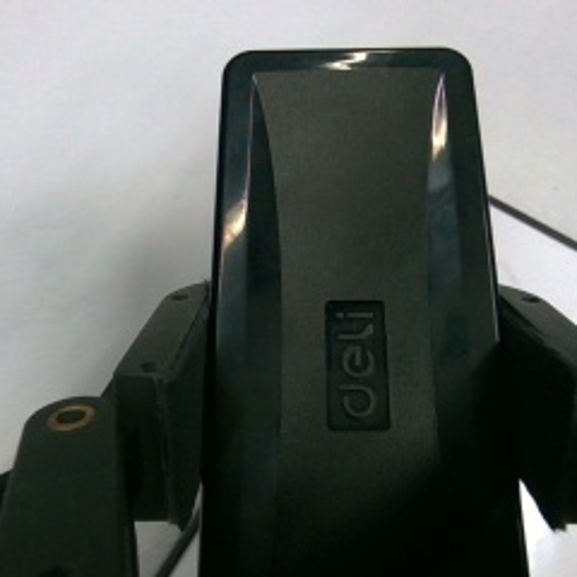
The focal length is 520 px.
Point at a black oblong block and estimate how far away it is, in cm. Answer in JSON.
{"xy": [361, 486], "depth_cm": 7.1}
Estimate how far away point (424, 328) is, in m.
0.078
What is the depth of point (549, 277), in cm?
17.5
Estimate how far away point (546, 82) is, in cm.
21.5
